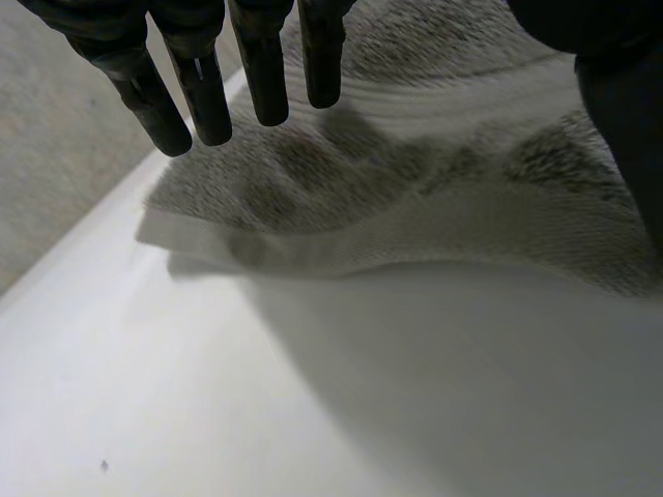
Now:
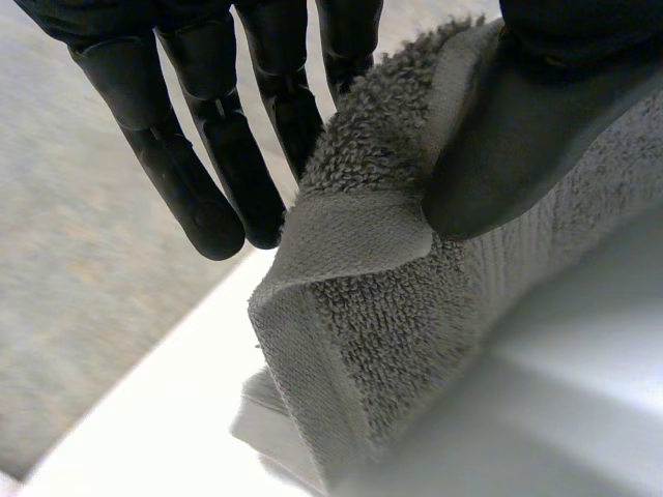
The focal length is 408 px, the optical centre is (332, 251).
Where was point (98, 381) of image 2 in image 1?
[36, 240]
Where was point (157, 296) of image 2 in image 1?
[90, 156]
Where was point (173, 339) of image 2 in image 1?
[110, 200]
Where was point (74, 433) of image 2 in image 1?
[16, 288]
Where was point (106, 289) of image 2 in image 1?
[30, 145]
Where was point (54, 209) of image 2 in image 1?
out of view
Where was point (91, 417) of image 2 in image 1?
[32, 274]
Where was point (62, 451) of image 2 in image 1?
[6, 304]
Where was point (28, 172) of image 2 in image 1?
out of view
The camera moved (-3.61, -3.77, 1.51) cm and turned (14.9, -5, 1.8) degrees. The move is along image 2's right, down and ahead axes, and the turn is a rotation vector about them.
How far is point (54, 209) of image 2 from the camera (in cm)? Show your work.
Same point in image 1: out of view, so can't triangulate
Depth by eye ~ 55.2 cm
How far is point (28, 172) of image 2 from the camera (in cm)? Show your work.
Same point in image 1: out of view, so can't triangulate
Depth by eye ~ 53.7 cm
